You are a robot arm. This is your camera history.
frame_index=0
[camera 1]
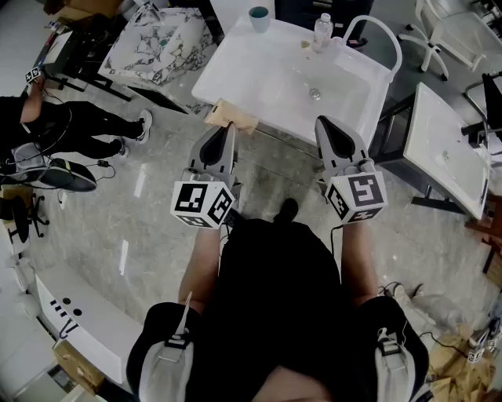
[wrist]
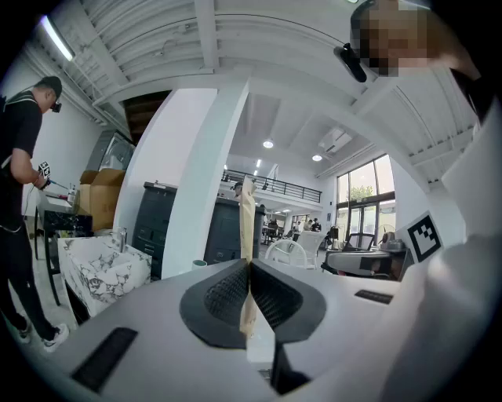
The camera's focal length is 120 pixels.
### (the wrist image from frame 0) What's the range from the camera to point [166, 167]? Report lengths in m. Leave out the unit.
1.4

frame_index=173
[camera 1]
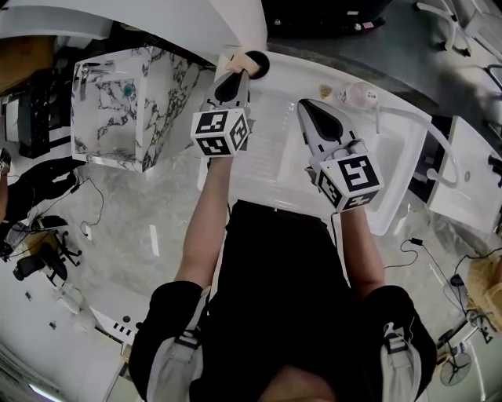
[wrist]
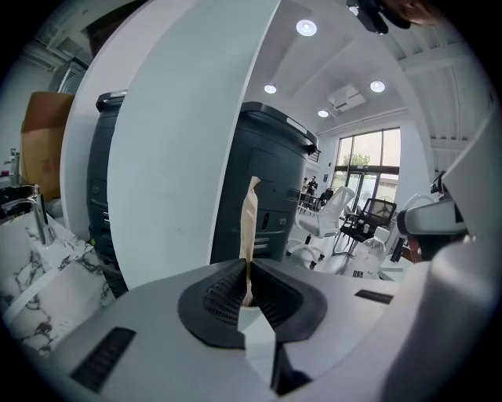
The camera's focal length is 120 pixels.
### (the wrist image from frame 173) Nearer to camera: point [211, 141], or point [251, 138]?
point [211, 141]

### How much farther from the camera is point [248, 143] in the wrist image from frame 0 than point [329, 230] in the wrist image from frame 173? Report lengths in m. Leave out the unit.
5.2

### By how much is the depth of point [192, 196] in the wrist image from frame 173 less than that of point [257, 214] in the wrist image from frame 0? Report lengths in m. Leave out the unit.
0.9

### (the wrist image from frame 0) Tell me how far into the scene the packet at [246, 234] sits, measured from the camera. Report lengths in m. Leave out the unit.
0.1

